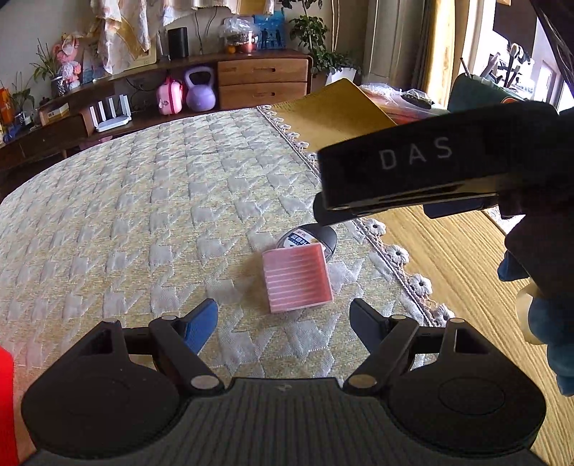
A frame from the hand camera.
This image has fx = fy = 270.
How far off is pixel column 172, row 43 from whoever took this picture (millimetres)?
1184 millimetres
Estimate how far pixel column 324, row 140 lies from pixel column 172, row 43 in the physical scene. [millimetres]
1500 millimetres
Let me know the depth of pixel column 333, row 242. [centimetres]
21.0 centimetres
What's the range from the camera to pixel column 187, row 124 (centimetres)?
40.8 centimetres
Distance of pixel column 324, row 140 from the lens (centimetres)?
36.5 centimetres
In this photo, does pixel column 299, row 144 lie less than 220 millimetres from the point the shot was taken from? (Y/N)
N
